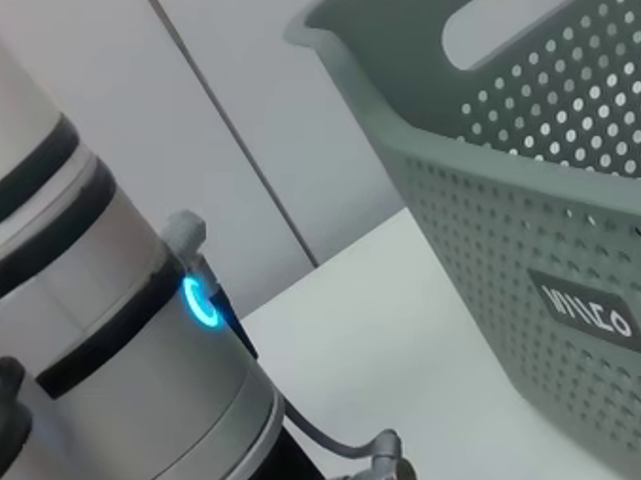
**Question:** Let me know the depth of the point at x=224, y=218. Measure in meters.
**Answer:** 0.768

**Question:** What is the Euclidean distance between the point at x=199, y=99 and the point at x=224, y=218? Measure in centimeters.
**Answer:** 8.0

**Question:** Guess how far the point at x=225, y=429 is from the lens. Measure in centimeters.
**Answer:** 26.3

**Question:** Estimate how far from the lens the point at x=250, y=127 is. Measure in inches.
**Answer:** 29.8

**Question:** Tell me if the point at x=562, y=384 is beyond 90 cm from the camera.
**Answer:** No

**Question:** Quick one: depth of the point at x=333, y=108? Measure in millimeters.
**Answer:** 771

